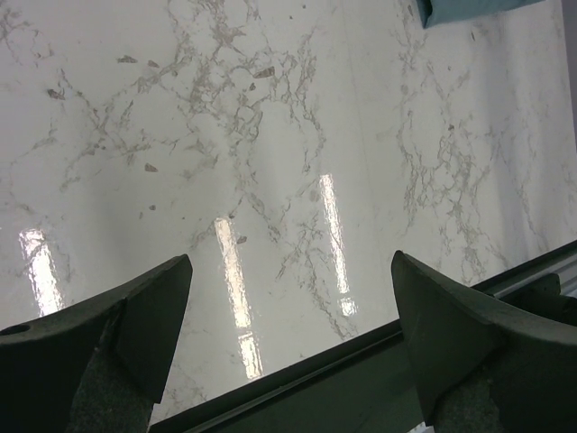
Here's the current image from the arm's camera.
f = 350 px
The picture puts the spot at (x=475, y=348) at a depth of 8.1cm.
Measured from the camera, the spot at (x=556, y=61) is 63.0cm away.
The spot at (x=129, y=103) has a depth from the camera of 29.4cm.
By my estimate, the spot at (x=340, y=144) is 39.7cm from the camera.
